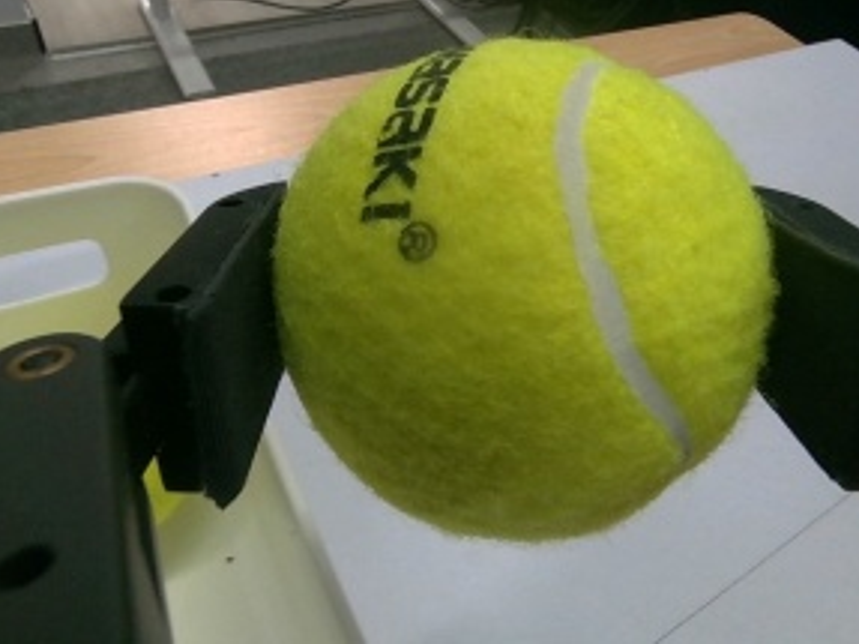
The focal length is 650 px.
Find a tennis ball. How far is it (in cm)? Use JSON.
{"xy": [525, 286], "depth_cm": 7.1}
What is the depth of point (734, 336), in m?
0.080
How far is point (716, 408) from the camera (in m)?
0.081
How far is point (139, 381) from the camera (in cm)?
7.7
